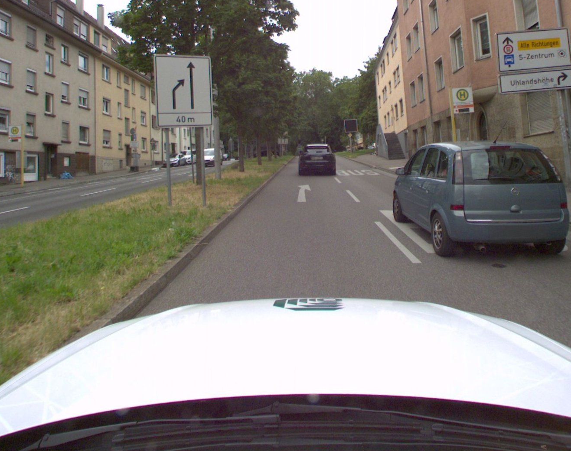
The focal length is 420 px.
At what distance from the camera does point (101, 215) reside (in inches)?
341

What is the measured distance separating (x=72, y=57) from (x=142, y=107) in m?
14.5

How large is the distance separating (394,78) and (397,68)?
6.68 ft

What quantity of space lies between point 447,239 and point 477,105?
12.5m

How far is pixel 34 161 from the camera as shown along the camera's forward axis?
2852cm

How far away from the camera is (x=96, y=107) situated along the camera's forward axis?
119 ft

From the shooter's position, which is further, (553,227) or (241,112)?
(241,112)

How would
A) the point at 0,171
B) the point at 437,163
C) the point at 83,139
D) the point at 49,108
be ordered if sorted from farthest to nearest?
the point at 83,139 → the point at 49,108 → the point at 0,171 → the point at 437,163

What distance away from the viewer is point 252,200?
1187 cm

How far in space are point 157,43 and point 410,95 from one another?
700 inches

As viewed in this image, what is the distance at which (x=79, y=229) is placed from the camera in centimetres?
715

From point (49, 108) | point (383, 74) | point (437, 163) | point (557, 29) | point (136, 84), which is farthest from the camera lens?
point (136, 84)

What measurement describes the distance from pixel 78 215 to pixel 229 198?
3.69 m

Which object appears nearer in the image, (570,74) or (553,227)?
(553,227)

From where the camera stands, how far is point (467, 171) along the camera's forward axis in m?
5.03

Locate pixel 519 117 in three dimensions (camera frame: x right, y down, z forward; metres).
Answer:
(7.44, -3.36, 12.70)

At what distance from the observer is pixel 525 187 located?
4824 mm

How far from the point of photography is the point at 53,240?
21.2 ft

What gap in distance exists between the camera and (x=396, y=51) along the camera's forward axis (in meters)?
32.3

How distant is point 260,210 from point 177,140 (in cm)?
5529

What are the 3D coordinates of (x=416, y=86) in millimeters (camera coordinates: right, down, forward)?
(7853, -8112, 23710)

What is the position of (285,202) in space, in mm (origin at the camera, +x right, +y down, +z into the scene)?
(-7, -640, 11531)

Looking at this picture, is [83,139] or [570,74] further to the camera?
[83,139]
